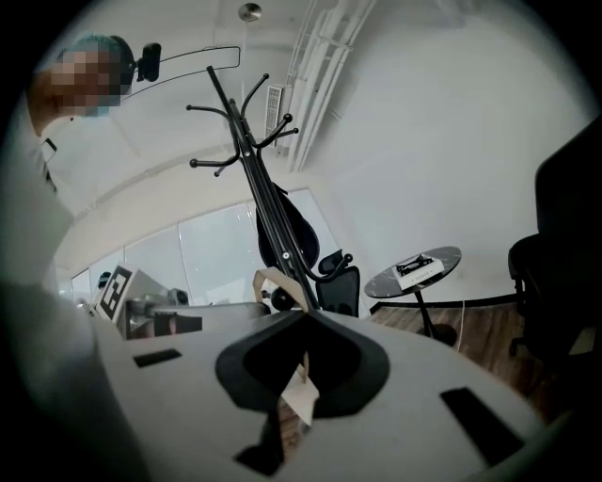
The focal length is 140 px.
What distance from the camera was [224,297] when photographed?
156.8 cm

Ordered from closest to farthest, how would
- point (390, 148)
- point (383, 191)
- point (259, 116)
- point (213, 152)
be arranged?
point (390, 148), point (383, 191), point (259, 116), point (213, 152)

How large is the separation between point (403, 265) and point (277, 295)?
3.231 ft

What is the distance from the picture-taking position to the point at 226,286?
1.616m

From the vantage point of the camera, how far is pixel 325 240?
218.6 cm

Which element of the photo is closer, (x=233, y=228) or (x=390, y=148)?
(x=390, y=148)

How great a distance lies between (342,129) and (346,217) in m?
1.304

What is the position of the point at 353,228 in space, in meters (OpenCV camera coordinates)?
(0.743, -0.166, 2.121)

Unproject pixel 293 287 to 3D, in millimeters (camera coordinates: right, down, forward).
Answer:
(-9, 40, 114)

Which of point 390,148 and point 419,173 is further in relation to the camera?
point 390,148

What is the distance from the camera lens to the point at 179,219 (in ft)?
5.492

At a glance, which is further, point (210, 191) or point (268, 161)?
point (268, 161)

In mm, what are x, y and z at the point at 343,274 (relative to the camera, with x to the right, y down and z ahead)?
(316, 288, 1116)

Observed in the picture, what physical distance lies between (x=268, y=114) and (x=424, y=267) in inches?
86.99

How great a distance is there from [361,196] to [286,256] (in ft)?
6.091

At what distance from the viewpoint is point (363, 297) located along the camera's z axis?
205.3cm

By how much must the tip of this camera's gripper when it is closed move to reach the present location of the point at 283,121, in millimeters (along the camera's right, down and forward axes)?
(-40, -309, 150)

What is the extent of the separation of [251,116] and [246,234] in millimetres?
1806

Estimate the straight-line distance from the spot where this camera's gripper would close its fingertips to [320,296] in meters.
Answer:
1.304

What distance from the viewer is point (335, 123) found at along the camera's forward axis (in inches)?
66.63

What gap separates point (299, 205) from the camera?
225.6 centimetres

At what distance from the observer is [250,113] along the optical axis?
161.7 cm

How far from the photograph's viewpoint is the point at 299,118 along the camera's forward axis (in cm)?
149.9

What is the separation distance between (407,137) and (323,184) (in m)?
1.645

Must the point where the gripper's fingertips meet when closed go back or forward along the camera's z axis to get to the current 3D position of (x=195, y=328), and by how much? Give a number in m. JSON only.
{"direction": "back", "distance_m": 0.028}

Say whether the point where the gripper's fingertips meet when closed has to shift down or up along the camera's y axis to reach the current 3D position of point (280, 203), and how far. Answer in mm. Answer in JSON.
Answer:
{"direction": "up", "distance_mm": 124}

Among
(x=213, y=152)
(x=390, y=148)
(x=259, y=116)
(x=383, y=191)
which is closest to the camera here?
(x=390, y=148)
